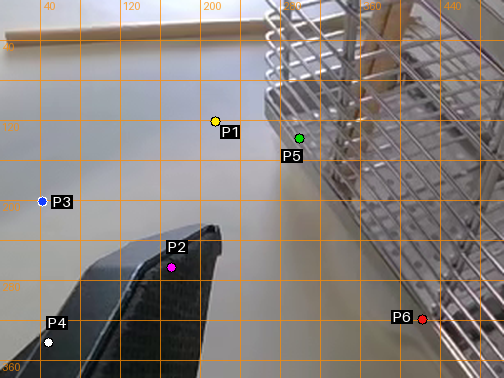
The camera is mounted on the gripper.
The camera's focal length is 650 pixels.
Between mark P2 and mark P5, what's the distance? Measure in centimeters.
About 22.6 centimeters apart.
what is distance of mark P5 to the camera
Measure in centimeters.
30.6 centimeters or so.
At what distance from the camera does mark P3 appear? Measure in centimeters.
I'd estimate 29.9 centimeters.
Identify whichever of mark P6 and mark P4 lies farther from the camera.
Mark P6 is further.
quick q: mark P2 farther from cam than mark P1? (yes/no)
No
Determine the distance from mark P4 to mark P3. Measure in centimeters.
About 24.1 centimeters apart.
